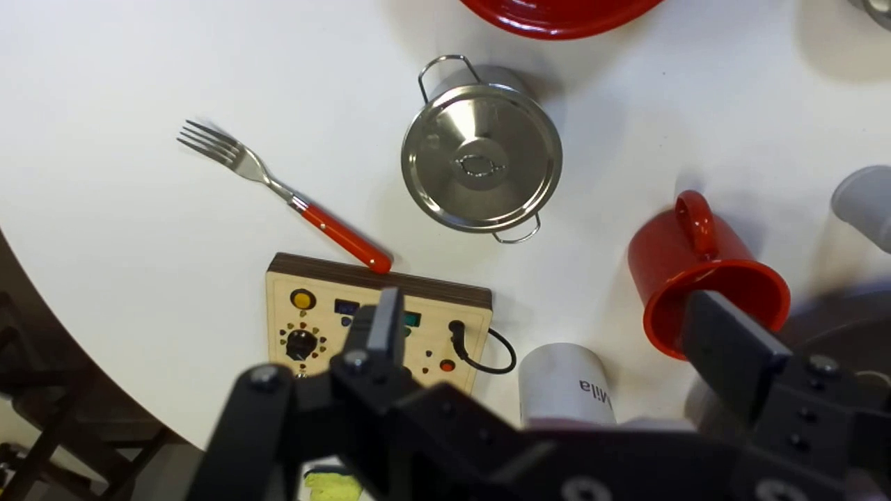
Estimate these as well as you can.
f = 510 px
the fork seen at column 202, row 138 compared to the lid seen at column 481, row 147, nearer ... the lid
the fork seen at column 202, row 138 to the red bowl seen at column 548, row 19 dist ... 27.2 centimetres
object width the lid seen at column 481, row 147 ... 9.9 centimetres
lens-to-red bowl seen at column 548, row 19 distance ... 28.1 centimetres
